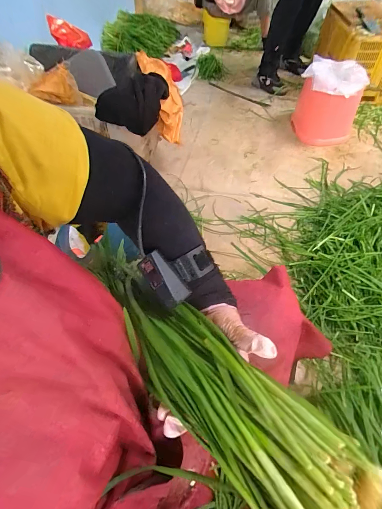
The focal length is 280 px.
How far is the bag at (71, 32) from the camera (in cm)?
129.3
